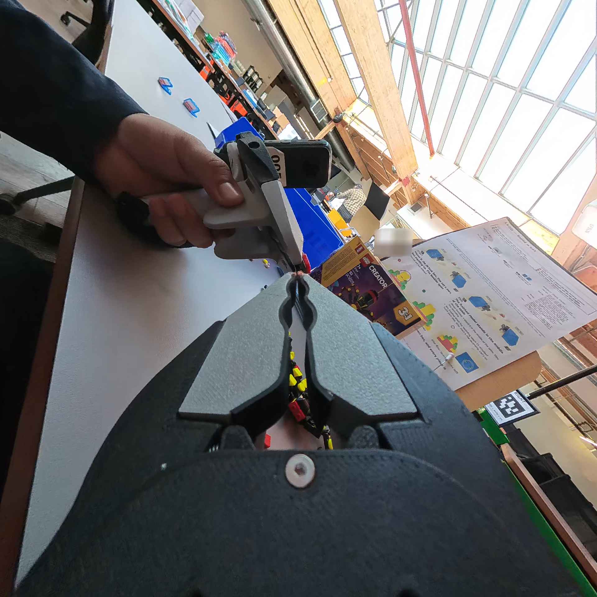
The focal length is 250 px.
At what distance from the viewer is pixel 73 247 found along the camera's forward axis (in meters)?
0.161

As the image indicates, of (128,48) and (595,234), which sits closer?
(128,48)

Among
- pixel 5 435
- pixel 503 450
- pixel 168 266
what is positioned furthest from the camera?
pixel 503 450

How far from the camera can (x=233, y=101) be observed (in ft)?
16.344

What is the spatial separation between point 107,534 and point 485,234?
2.460ft

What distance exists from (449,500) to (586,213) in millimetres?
3711

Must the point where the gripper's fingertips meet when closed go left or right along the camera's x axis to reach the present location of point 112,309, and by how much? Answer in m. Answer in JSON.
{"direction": "left", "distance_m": 0.115}

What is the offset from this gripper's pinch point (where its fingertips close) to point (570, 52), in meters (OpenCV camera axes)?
(3.889, -3.509, 3.433)

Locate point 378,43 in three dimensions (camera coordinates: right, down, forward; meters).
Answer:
(1.462, -4.676, 4.591)

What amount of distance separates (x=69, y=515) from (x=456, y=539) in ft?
0.227

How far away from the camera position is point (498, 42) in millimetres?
4278

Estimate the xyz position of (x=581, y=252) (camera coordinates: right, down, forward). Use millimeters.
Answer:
(4003, -648, 3541)

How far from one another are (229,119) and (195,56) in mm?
2200

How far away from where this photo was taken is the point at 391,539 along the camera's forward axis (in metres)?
0.041

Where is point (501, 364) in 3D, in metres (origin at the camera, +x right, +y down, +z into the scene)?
(0.348, 0.114, 0.430)

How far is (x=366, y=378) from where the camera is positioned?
0.242 feet

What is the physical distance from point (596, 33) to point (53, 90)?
6003 mm

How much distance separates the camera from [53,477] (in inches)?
3.79

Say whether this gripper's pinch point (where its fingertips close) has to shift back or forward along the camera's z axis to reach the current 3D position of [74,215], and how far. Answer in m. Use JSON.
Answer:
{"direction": "forward", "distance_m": 0.028}

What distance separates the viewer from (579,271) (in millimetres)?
4224

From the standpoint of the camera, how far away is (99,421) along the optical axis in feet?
0.386

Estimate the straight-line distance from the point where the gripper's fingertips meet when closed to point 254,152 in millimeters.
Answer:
102

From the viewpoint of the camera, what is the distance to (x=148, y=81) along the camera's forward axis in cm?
50.3

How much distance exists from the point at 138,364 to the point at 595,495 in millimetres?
6589

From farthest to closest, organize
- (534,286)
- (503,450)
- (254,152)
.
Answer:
(503,450) → (534,286) → (254,152)

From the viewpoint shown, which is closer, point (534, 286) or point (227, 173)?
point (227, 173)

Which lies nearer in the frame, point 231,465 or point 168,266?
point 231,465
